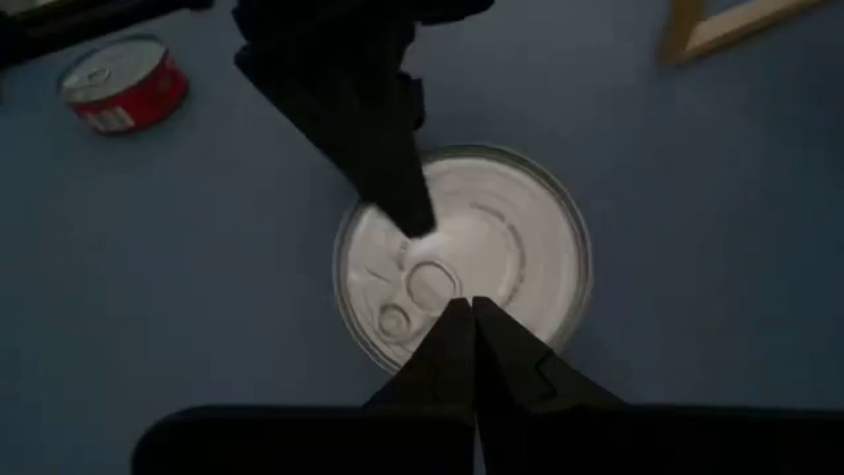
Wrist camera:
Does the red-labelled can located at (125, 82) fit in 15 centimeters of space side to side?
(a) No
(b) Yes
b
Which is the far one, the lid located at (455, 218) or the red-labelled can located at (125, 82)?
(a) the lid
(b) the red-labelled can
b
